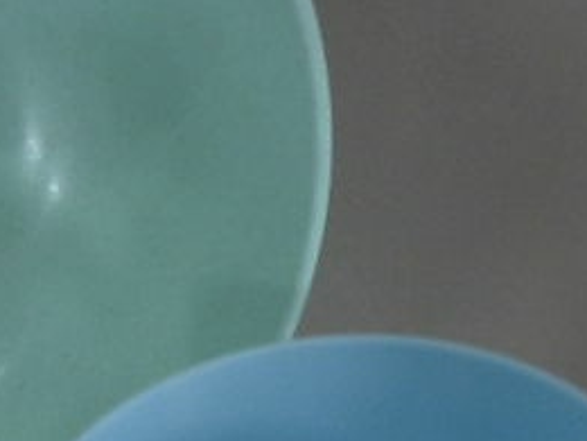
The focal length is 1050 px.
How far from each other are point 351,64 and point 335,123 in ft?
0.04

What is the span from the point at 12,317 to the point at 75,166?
30 millimetres

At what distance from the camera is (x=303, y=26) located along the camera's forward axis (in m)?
0.15

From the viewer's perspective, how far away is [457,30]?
242 millimetres

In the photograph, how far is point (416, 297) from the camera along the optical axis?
26.0cm

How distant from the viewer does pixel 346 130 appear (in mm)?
232

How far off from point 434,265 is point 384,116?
0.145ft

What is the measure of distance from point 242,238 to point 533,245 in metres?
0.13

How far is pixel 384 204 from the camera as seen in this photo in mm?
245

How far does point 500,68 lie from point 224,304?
11.4cm

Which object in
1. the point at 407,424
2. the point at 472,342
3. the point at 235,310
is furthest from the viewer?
the point at 472,342

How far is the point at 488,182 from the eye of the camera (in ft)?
0.86

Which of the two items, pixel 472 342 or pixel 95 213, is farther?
pixel 472 342

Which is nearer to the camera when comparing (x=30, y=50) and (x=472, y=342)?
(x=30, y=50)

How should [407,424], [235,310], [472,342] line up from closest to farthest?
[407,424] → [235,310] → [472,342]

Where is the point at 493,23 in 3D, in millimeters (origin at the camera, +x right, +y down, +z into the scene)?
(47, -46, 247)

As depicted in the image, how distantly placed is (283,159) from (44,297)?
57 mm

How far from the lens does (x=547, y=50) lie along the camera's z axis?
260 mm

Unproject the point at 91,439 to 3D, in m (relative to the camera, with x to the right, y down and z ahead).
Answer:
(-0.025, 0.027, 0.132)

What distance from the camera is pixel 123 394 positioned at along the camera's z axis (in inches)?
6.96

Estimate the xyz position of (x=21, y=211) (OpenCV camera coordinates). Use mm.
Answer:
(-49, -2, 188)

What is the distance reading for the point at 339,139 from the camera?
0.23m

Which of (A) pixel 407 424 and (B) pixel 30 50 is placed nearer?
(A) pixel 407 424
